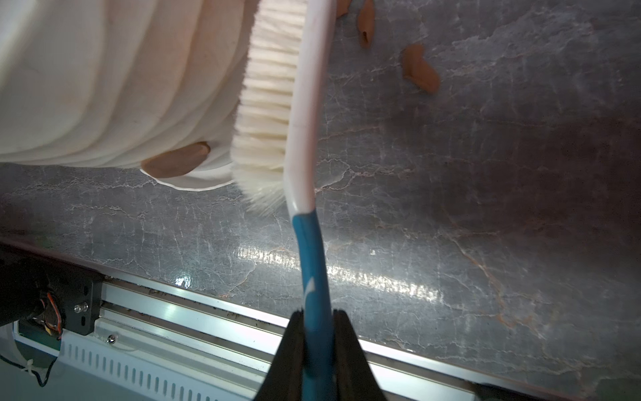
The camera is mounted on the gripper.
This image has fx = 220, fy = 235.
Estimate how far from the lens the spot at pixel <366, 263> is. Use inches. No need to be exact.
Approx. 8 inches

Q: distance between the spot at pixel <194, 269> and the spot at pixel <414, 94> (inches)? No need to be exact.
Approx. 11 inches

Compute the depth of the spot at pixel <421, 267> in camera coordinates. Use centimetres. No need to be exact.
Approx. 20 centimetres

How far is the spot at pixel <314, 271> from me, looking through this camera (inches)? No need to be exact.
Approx. 3 inches

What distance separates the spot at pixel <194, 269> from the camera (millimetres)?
Approx. 244 millimetres

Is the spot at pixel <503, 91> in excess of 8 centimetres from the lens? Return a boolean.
True

